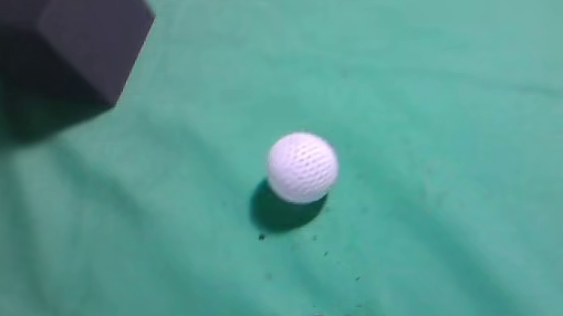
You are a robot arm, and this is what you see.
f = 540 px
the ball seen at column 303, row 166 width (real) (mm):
39
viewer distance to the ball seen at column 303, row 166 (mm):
287
